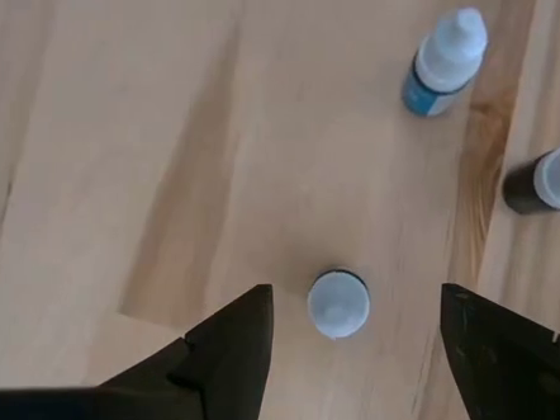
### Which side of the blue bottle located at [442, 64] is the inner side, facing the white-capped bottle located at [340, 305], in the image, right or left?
Left

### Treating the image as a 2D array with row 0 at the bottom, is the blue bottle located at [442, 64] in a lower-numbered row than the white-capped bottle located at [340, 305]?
No

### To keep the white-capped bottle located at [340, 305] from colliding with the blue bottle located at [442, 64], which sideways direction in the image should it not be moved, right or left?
Right

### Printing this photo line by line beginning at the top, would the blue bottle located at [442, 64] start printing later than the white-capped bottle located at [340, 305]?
No

